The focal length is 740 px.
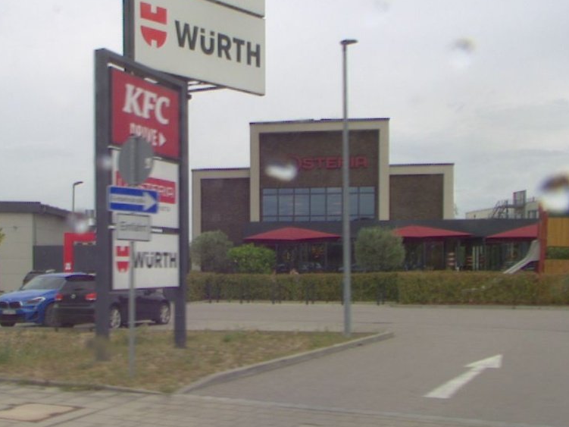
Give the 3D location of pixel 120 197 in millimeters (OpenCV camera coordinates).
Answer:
(-1987, -194, 8857)

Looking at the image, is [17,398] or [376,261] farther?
[376,261]

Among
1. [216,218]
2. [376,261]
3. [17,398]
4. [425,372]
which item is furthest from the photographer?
[216,218]

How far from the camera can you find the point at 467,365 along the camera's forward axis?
1110 centimetres

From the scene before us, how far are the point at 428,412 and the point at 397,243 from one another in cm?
2409

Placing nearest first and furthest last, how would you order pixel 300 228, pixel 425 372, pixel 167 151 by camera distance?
pixel 425 372 < pixel 167 151 < pixel 300 228

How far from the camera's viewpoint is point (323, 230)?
40539 mm

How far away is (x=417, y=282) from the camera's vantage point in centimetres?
2802

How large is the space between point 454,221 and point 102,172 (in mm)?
32011

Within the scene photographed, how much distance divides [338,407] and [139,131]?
5813 millimetres

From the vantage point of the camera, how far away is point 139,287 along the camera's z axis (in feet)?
37.4

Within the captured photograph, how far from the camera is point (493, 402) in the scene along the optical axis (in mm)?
7865

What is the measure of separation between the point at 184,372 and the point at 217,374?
73 centimetres

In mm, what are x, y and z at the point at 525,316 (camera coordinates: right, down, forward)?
(7009, 2986, 23455)

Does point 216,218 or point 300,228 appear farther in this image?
point 216,218

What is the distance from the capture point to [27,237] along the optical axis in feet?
156

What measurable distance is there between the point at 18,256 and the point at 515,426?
148 ft

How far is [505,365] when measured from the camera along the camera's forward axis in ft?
37.0

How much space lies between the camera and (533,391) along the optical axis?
875 centimetres

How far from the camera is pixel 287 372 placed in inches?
397

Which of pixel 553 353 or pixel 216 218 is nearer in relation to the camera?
pixel 553 353

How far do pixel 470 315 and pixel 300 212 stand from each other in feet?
71.4

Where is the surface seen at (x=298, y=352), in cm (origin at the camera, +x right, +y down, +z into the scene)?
(21, 228, 1280)
